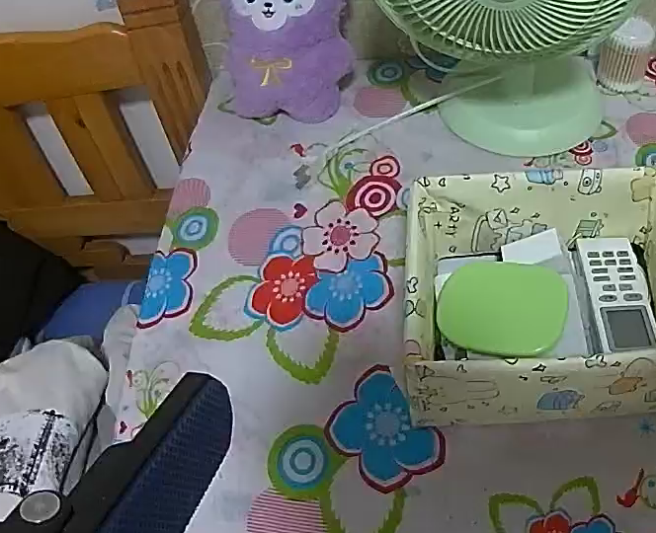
**please estimate depth for the spot at (7, 121)
I need it in centimetres. Number only.**
76.5

**I need to know which is nearer the camera, the spot at (369, 137) or the spot at (231, 329).**
spot at (231, 329)

**How far do you reckon the spot at (536, 12) is from the spot at (37, 505)? I need it in centimetres. Number only.**
42.6

**What's the camera's distance to the spot at (238, 48)? I need it in centimetres. Number only.**
59.2

**Camera distance of the spot at (536, 12)? I need it in centimetres. Number only.**
39.1

**Give the depth of the spot at (358, 175) relative to the camera. I need it in centimetres. Number only.**
57.8

**Compute the depth of the spot at (37, 505) in camera coordinates. I need it in centimetres. Number only.**
8.1

